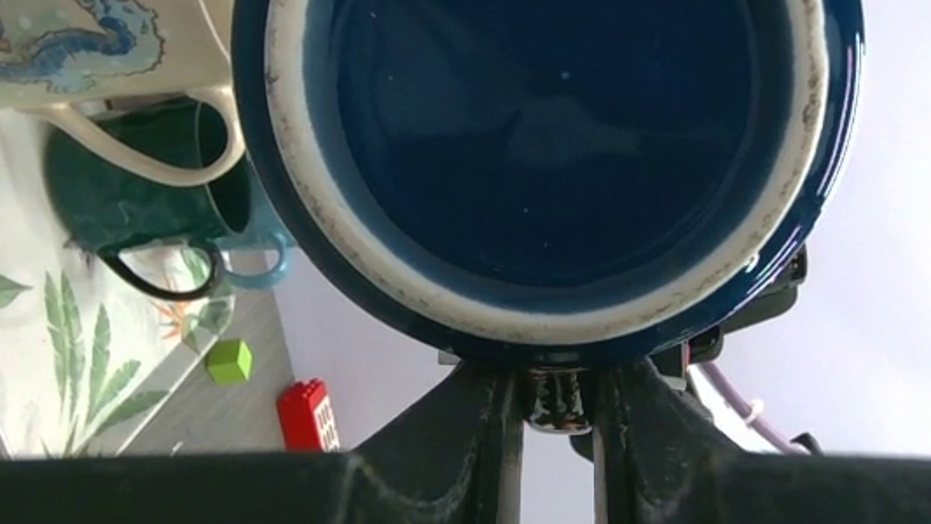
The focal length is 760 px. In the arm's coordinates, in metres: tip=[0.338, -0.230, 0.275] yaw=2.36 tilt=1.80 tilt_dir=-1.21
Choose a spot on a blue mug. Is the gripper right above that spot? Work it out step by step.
Blue mug: at (547, 35)
Going straight down, the gripper lands: left of the picture
Error right in the picture ≈ -0.029 m, after correcting for the viewing angle (in raw pixels, the point is right of the landing spot)
Error up in the picture ≈ -0.057 m
Picture right, in the arm's axes = (cos(yaw), sin(yaw)) = (cos(2.36), sin(2.36)) = (-0.710, 0.704)
Picture up, in the arm's axes = (-sin(yaw), cos(yaw)) = (-0.704, -0.710)
Move = error right × picture right + error up × picture up = -0.029 × (-0.710, 0.704) + (-0.057) × (-0.704, -0.710) = (0.061, 0.020) m
Goal = tip + move = (0.338, -0.230) + (0.061, 0.020) = (0.399, -0.210) m
Distance to move = √(0.061² + 0.020²) = 0.064 m
Lined up (within 0.02 m)? 0.064 ≥ 0.02, so no
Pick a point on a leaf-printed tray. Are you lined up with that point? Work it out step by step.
Leaf-printed tray: at (68, 353)
Going straight down, the gripper lands: left of the picture
Error right in the picture ≈ -0.096 m, after correcting for the viewing angle (in raw pixels, the point is right of the landing spot)
Error up in the picture ≈ 0.258 m
Picture right, in the arm's axes = (cos(yaw), sin(yaw)) = (cos(2.36), sin(2.36)) = (-0.710, 0.704)
Picture up, in the arm's axes = (-sin(yaw), cos(yaw)) = (-0.704, -0.710)
Move = error right × picture right + error up × picture up = -0.096 × (-0.710, 0.704) + 0.258 × (-0.704, -0.710) = (-0.113, -0.251) m
Goal = tip + move = (0.338, -0.230) + (-0.113, -0.251) = (0.225, -0.481) m
Distance to move = √((-0.113)² + (-0.251)²) = 0.275 m
Lined up (within 0.02 m)? 0.275 ≥ 0.02, so no
